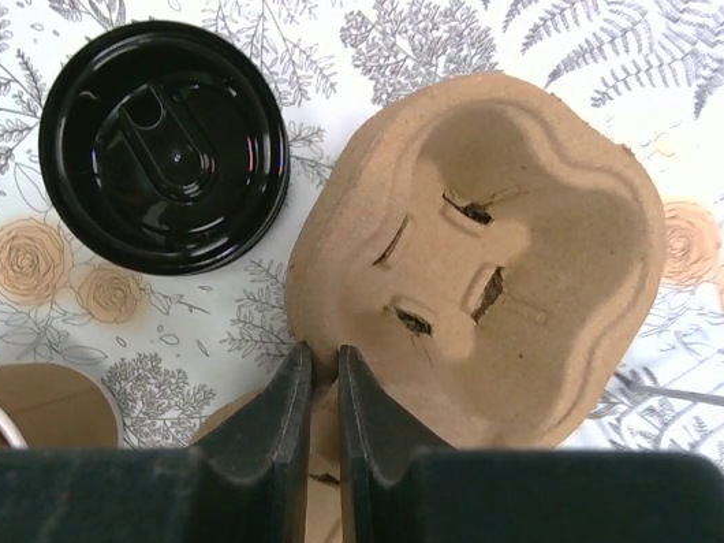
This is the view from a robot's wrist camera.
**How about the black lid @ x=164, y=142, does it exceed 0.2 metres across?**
no

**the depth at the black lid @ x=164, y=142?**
20.8 centimetres

